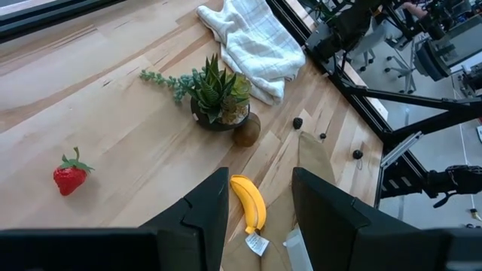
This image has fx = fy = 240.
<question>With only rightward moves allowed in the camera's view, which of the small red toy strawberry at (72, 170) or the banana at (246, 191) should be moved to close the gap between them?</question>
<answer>The small red toy strawberry</answer>
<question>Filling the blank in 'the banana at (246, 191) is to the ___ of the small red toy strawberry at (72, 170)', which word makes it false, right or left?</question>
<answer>Left</answer>
